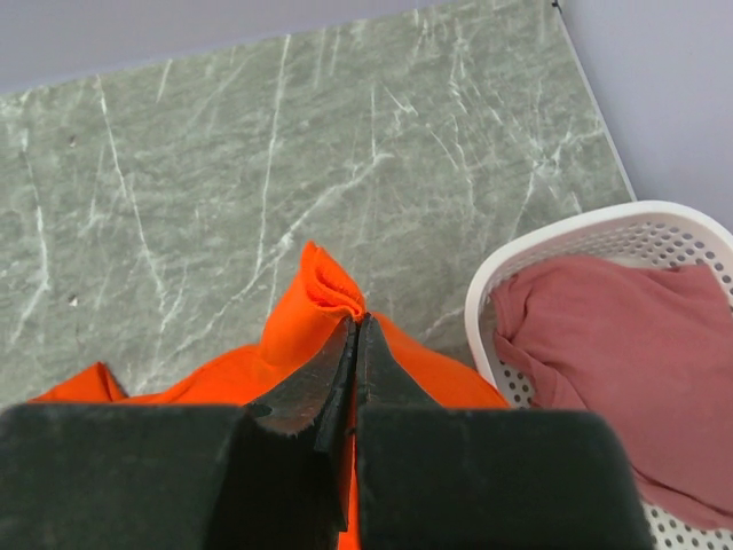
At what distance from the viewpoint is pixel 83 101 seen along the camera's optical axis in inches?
21.32

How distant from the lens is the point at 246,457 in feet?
0.123

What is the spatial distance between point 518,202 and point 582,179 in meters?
0.076

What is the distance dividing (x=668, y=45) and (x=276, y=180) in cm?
41.0

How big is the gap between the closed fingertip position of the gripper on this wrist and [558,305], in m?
0.296

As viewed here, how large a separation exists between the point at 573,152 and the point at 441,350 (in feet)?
0.860

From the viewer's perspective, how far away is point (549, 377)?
1.210ft

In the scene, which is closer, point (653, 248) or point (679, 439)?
point (679, 439)

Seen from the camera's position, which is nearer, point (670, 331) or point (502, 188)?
point (670, 331)

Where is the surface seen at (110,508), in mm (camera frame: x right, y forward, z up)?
(-18, 30, -16)

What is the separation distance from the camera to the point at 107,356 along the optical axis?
1.483ft

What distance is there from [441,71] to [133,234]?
0.396 m

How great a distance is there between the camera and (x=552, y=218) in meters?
0.471

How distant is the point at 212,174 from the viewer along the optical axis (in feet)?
1.656

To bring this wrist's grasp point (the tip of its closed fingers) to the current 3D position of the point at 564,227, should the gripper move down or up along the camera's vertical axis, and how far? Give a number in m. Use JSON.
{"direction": "up", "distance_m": 0.056}

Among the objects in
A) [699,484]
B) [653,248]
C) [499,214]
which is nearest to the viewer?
[699,484]

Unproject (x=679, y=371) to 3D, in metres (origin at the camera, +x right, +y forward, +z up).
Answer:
(0.256, 0.375, -0.083)

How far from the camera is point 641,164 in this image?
48.6cm

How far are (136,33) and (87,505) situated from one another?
62.6cm

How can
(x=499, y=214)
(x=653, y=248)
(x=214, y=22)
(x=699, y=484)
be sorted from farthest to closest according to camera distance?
1. (x=214, y=22)
2. (x=499, y=214)
3. (x=653, y=248)
4. (x=699, y=484)

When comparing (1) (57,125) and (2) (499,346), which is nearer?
(2) (499,346)

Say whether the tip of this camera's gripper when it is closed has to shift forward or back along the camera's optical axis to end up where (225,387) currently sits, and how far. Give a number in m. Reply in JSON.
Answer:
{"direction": "forward", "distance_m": 0.257}

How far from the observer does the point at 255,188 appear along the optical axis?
49.7cm

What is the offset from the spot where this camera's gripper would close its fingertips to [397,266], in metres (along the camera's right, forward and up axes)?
(0.028, 0.315, 0.025)

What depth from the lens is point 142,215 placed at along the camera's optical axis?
0.494m

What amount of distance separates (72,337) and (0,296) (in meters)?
0.099

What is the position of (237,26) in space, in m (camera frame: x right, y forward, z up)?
(-0.166, 0.536, 0.295)
